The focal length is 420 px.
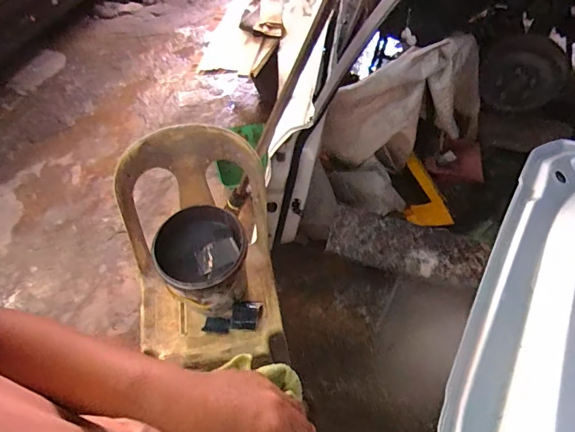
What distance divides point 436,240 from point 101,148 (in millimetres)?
1673

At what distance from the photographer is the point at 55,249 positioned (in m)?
1.739

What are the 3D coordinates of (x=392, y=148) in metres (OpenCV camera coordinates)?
(0.424, -0.270, 1.734)

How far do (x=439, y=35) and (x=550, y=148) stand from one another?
3.582ft

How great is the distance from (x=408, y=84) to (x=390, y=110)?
0.378 feet

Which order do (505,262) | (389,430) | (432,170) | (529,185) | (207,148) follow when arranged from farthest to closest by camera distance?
(432,170)
(389,430)
(207,148)
(529,185)
(505,262)

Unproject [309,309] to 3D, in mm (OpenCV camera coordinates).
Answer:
(81, 355, 1615)

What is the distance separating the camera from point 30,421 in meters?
0.292

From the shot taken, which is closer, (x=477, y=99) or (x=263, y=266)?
(x=263, y=266)

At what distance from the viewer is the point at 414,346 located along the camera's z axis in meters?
1.489

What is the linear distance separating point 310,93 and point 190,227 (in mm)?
468

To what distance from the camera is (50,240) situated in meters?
1.772

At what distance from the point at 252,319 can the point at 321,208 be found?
0.651 metres

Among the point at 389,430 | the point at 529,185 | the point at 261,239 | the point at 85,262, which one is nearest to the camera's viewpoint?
the point at 529,185

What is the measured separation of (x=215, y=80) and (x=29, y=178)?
1063 millimetres

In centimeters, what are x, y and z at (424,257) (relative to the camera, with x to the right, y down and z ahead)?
(40.0, 12.3, 126.5)

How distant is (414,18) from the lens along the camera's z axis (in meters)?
1.487

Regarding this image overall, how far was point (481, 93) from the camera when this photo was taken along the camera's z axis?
68.94 inches

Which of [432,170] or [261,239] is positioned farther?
[432,170]

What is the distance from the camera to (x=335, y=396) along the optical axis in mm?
1469

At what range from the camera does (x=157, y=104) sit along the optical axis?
231.1 cm

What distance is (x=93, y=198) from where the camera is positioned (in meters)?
1.957

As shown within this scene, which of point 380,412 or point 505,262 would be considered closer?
point 505,262
